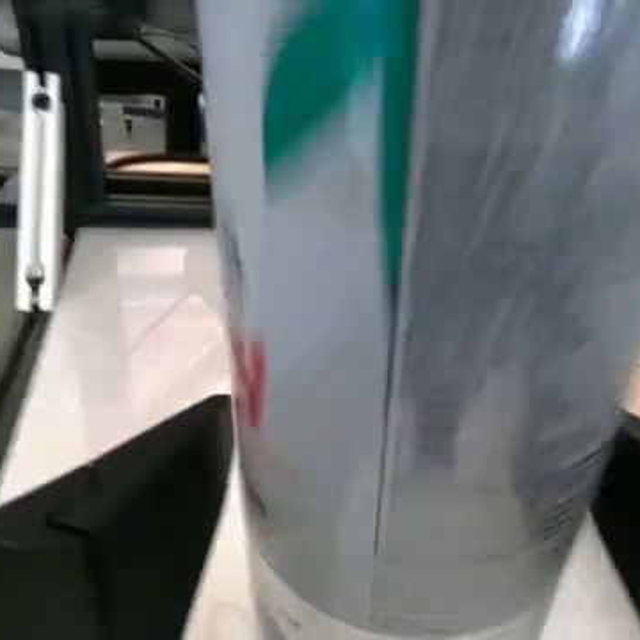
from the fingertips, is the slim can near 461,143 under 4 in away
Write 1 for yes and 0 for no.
1
